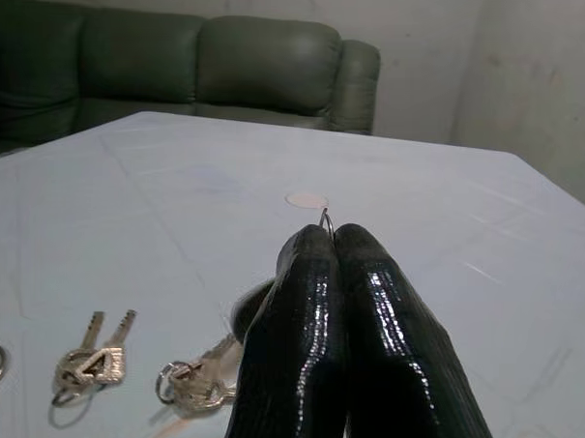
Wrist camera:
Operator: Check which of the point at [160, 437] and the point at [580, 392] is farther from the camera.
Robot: The point at [580, 392]
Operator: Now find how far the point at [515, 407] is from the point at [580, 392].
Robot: 51 mm
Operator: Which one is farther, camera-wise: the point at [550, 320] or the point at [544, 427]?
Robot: The point at [550, 320]
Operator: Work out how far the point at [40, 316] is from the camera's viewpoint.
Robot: 256 mm
